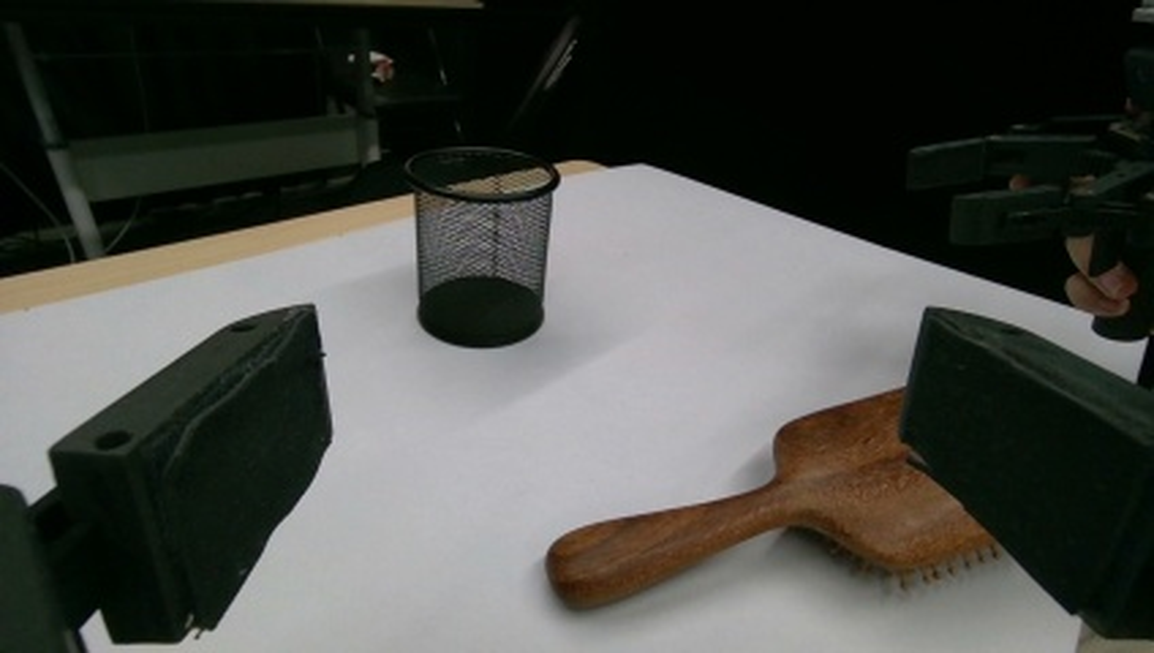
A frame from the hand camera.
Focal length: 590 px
Scanning this photo from top to bottom, which of the brown handle at (x=611, y=559) or the cup at (x=502, y=295) do you reach last? the brown handle
If a cord tied at the lens exactly reached the cup at (x=502, y=295), would it be too short for the brown handle at (x=611, y=559)? no
